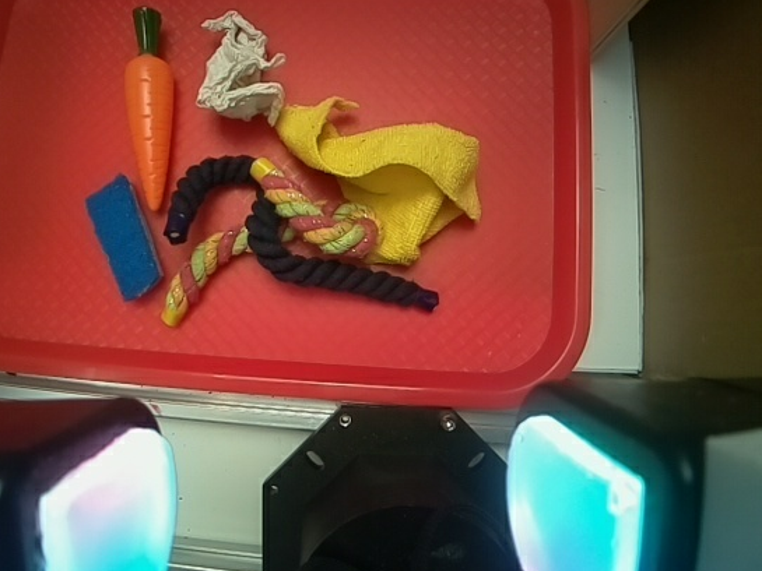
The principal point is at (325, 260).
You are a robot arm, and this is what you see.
Query: What is the position of the carrot expressed in the camera frame? Axes: x forward, y left, z up. Answer in cm.
Result: (28.7, 11.1, 9.4)
Query: quick one: x, y, z of the sponge from the camera in cm? axes x forward, y left, z up.
Result: (28.8, 12.8, 1.6)
